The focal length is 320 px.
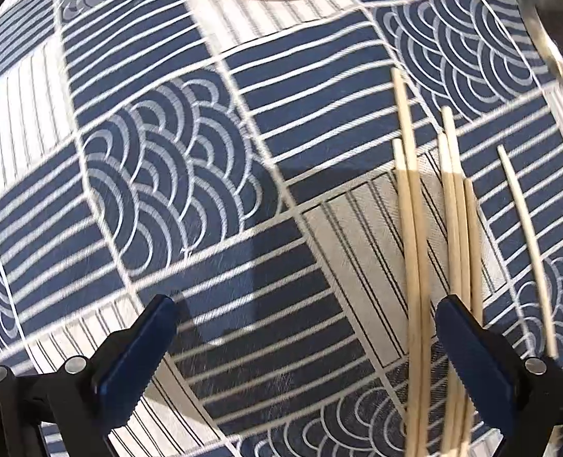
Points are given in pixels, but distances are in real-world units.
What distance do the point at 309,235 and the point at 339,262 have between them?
0.01 m

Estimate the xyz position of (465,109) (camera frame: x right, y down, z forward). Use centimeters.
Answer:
(7.3, -4.7, 10.5)

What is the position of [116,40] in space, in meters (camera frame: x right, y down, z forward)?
(-0.071, -0.076, 0.103)

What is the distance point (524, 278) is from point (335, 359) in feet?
0.27

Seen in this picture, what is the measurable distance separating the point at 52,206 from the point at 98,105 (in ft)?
0.14

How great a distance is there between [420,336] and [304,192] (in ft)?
0.21

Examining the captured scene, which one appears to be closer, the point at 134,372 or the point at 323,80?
the point at 134,372

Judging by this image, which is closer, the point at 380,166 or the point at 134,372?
the point at 134,372

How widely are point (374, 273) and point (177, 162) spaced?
2.88 inches

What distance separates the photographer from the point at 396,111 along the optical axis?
0.10m

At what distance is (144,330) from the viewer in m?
0.08

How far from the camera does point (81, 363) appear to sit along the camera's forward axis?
0.07 metres

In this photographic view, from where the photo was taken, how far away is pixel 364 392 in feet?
0.32

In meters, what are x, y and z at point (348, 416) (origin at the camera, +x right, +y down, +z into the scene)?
(0.022, 0.065, 0.095)

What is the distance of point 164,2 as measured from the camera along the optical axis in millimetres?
105

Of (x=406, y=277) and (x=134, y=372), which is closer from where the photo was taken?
(x=134, y=372)

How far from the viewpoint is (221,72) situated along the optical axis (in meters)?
0.10

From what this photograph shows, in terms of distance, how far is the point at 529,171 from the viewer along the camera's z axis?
0.10m

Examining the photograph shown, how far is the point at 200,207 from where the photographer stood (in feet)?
0.32

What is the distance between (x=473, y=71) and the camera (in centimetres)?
10.6

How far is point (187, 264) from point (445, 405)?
10.7cm
